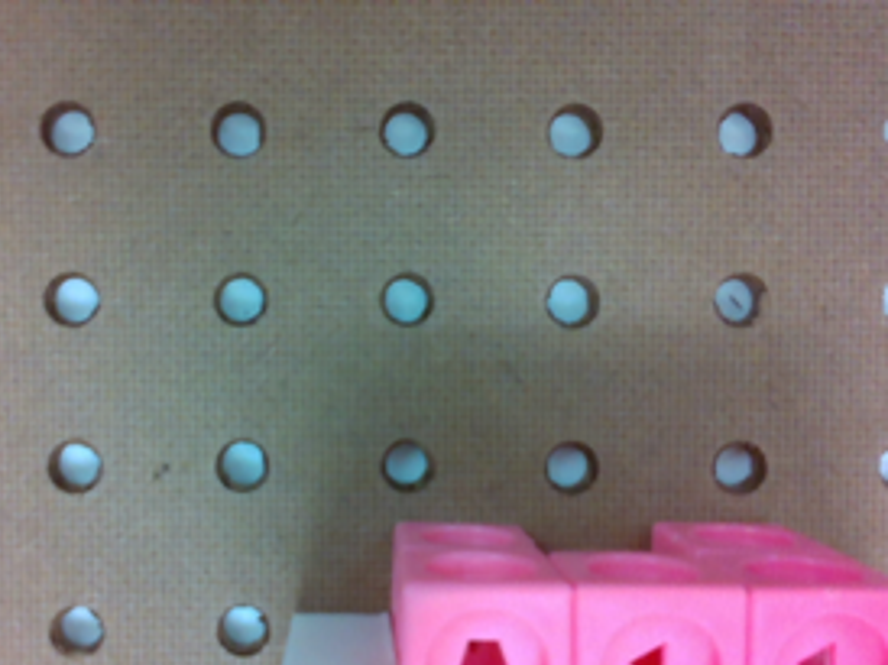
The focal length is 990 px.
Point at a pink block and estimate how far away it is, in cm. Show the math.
Pixel: (659, 624)
Edges: (575, 653), (743, 653)
Size in pixels = 743 − 575 = 168 px
Actual size ≈ 1.9 cm
Depth = focal length × actual size ÷ size in pixels = 990 × 1.9 ÷ 168 = 11.2 cm
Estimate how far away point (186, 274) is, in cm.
15.0
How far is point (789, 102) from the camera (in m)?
0.150
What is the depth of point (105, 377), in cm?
15.1
